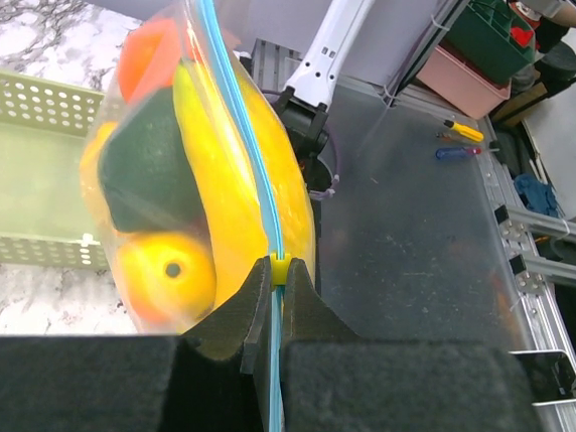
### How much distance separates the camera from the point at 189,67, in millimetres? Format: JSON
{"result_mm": 163}

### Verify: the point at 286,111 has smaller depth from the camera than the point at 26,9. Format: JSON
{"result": true}

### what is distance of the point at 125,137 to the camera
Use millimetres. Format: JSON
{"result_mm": 194}

